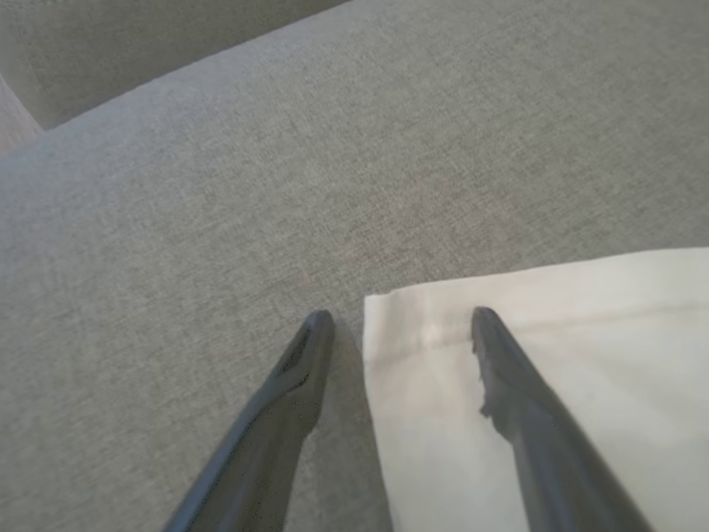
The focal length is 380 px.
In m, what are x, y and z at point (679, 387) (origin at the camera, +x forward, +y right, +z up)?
(0.082, 0.080, -0.030)

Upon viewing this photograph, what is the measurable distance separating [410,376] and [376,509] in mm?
32

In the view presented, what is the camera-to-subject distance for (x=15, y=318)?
120 millimetres

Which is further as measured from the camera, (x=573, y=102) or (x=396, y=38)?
(x=396, y=38)

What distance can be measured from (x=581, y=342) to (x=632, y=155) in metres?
0.064

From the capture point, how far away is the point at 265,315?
108mm

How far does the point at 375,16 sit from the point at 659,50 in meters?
0.108

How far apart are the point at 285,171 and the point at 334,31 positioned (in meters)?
0.072

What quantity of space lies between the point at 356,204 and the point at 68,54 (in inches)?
9.23

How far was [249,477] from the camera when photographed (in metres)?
0.062

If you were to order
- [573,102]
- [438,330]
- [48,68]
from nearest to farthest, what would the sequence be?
1. [438,330]
2. [573,102]
3. [48,68]

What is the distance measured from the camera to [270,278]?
4.41 inches

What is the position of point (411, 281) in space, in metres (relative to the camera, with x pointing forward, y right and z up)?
(0.105, 0.016, -0.004)

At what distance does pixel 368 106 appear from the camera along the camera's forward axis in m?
0.132

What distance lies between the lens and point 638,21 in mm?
133

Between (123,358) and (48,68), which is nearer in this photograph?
(123,358)

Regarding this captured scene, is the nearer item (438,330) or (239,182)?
(438,330)

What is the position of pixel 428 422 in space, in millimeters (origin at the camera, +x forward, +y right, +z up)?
(92, 18, -39)

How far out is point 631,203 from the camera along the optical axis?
10.5 cm

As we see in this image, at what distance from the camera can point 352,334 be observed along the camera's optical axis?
0.103 metres

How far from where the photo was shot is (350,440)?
9.4 centimetres

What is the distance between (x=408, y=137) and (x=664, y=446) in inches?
4.39

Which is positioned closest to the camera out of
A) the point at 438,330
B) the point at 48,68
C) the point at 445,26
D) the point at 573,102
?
the point at 438,330
